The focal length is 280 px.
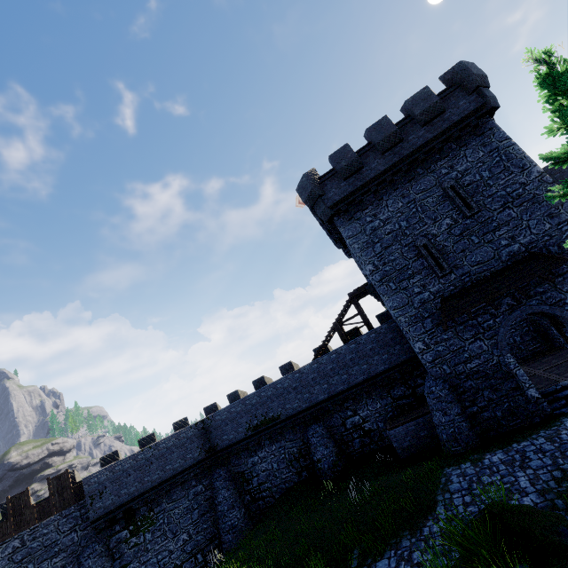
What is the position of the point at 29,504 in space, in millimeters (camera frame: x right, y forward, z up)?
(-15822, 17672, -13723)

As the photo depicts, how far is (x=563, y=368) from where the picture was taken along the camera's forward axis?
589 inches

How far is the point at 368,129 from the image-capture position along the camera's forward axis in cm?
1675

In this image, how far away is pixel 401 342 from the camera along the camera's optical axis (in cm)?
1809

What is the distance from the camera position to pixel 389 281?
1599 cm

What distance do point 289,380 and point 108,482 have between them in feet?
45.3

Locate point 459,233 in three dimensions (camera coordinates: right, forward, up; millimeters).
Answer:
(9296, 15062, 2659)

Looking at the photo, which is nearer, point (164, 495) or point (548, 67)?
point (548, 67)

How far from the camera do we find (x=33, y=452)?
79.6 m

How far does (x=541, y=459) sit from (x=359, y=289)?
12.2 metres

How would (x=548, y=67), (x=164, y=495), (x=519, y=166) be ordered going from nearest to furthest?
(x=548, y=67)
(x=519, y=166)
(x=164, y=495)

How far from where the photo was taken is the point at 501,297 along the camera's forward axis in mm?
13953

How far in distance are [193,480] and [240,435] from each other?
4730 mm

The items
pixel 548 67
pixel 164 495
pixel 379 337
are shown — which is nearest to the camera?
pixel 548 67

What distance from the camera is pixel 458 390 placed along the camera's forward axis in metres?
13.9

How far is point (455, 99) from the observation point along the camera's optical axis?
1570 centimetres

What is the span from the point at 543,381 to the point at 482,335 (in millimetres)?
4466

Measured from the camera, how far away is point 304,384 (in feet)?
65.4

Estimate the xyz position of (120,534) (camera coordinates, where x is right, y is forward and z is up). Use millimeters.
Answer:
(-10612, 18406, -16249)

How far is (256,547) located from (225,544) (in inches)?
248

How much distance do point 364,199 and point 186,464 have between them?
2225 cm

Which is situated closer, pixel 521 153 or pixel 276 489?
pixel 521 153

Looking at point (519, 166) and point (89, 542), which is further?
point (89, 542)
